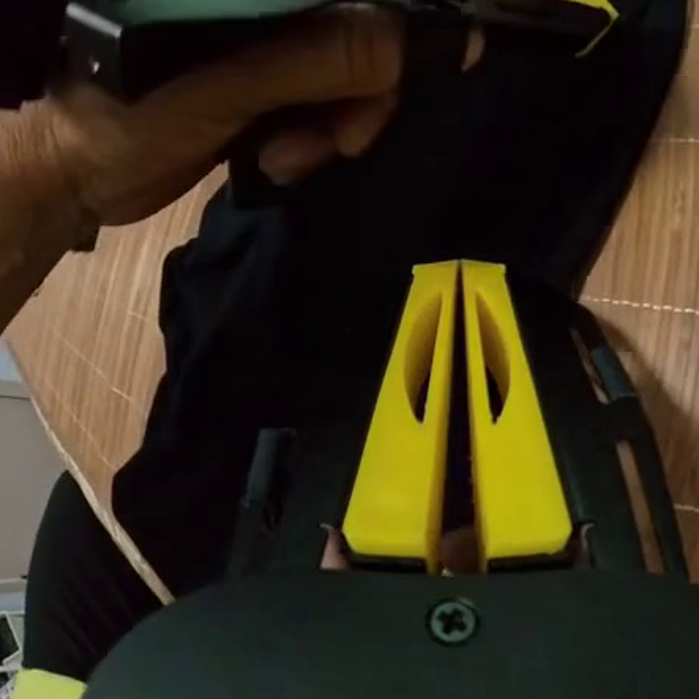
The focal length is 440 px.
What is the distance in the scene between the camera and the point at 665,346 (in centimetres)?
13.9

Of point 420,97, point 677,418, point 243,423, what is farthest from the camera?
point 243,423

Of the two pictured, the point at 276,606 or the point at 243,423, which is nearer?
the point at 276,606

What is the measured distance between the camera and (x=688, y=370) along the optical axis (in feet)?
0.43

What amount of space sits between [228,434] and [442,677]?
0.799ft

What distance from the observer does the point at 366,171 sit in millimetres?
222

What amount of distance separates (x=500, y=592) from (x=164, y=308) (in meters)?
0.33

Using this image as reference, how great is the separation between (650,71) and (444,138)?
10.5cm

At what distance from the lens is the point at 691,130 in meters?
0.13

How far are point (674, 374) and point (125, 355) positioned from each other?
46.1 centimetres

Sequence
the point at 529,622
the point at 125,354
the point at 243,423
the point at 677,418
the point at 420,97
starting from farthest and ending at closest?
1. the point at 125,354
2. the point at 243,423
3. the point at 420,97
4. the point at 677,418
5. the point at 529,622

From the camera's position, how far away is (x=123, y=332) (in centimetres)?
44.3

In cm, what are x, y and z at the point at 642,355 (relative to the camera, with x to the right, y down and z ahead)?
(11.3, 0.5, 14.5)

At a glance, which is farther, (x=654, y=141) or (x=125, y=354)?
(x=125, y=354)

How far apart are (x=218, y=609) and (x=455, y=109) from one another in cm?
21.7

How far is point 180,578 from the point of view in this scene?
292 millimetres

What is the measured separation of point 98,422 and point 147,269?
18.4cm

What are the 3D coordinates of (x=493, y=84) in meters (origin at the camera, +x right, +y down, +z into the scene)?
(0.065, -0.128, 0.178)

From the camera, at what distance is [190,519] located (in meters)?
0.29

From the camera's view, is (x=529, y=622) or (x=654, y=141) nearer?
(x=529, y=622)

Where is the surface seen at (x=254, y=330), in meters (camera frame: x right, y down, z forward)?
(-0.057, -0.011, 0.264)

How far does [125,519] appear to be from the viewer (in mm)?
329

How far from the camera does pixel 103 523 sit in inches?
18.18
